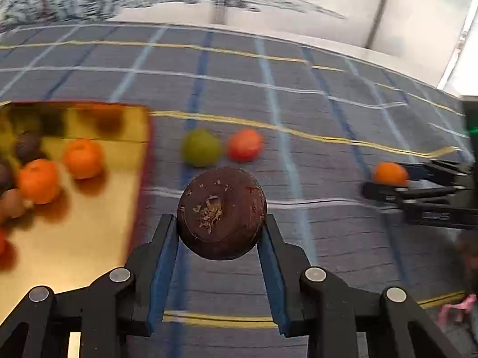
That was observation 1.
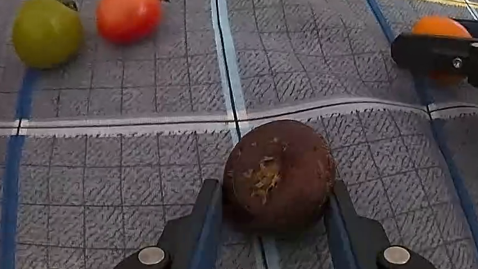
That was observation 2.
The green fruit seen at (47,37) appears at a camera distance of 13.2 cm.
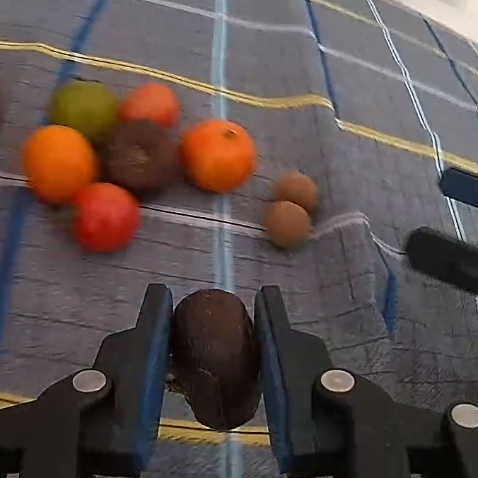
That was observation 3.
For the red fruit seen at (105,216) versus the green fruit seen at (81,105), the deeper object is the green fruit.
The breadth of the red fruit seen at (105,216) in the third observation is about 3.1 cm.
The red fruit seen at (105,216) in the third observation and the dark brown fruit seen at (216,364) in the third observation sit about 10.3 cm from each other.
